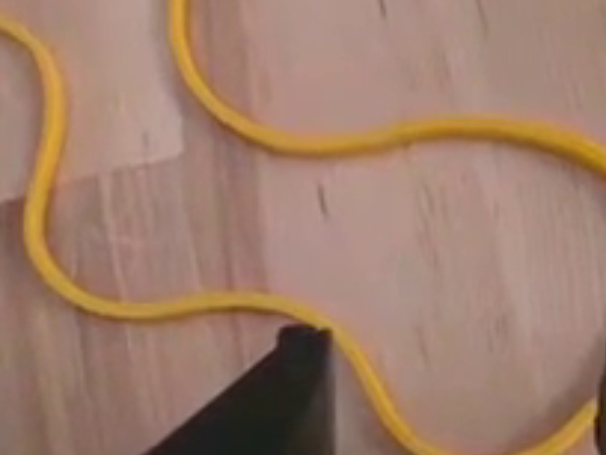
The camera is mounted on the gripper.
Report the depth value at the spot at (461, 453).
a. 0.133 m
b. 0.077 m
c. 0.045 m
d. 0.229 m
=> a
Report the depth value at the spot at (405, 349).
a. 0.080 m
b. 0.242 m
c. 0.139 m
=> c
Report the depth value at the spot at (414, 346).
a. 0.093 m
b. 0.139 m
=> b
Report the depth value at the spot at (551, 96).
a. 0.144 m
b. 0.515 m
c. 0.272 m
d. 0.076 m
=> a
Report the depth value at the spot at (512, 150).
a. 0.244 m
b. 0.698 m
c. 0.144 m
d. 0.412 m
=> c
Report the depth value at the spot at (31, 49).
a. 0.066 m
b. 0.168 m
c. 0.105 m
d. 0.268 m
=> b
